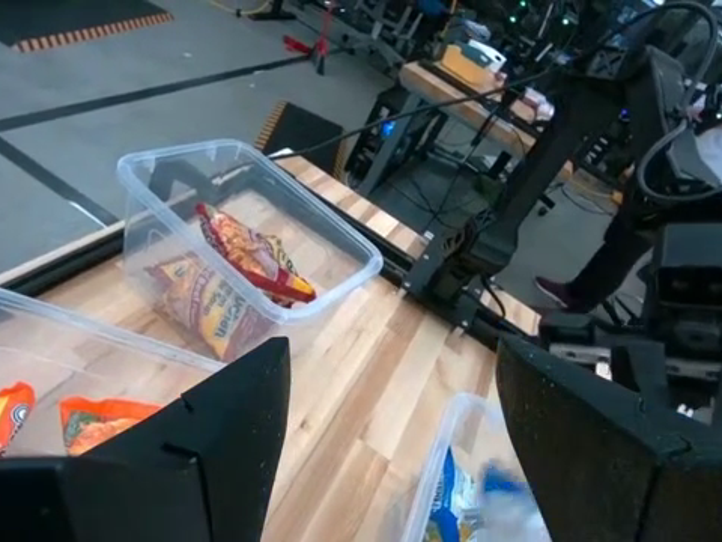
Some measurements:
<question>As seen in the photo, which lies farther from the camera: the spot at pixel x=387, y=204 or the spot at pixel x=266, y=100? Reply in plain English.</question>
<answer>Measured from the camera, the farther of the spot at pixel x=387, y=204 and the spot at pixel x=266, y=100 is the spot at pixel x=266, y=100.</answer>
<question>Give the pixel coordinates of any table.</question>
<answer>x=375, y=362</answer>
